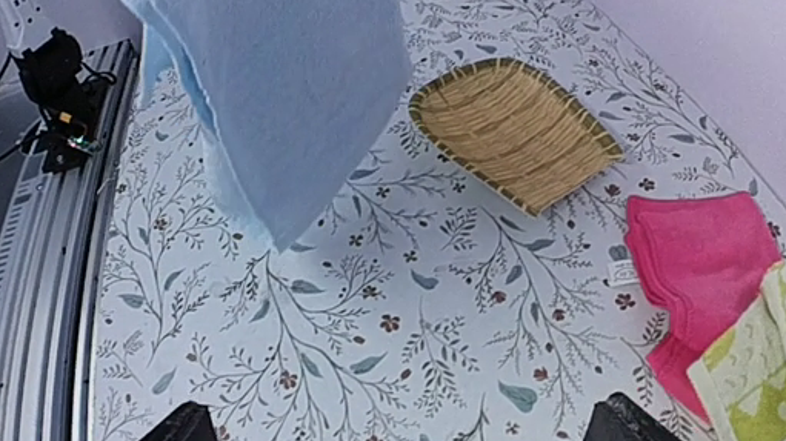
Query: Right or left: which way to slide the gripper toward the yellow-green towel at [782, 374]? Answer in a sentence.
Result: For alignment with the yellow-green towel at [782, 374], the direction of travel is right.
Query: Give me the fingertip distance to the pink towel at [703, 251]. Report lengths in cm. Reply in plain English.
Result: Distance from the fingertips to the pink towel at [703, 251]: 41.1 cm.
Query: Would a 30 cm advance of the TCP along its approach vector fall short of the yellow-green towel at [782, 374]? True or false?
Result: false
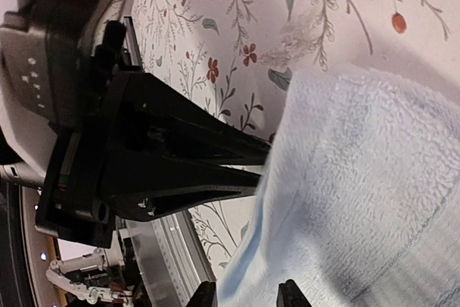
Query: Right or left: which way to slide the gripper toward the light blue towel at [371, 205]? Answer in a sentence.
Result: For alignment with the light blue towel, the direction of travel is right.
